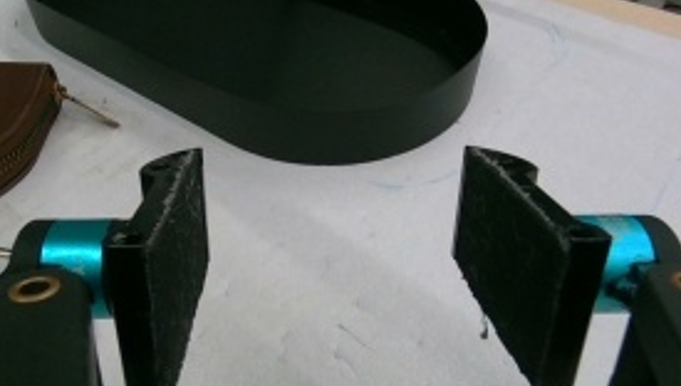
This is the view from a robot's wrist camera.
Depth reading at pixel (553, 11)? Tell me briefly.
341mm, roughly.

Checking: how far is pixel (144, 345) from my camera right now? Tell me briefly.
That's 76mm.

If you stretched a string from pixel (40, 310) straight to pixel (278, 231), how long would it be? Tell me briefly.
Close to 147mm.

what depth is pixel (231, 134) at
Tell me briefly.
It's 243mm away.

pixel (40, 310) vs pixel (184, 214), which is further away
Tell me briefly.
I'd go with pixel (184, 214).

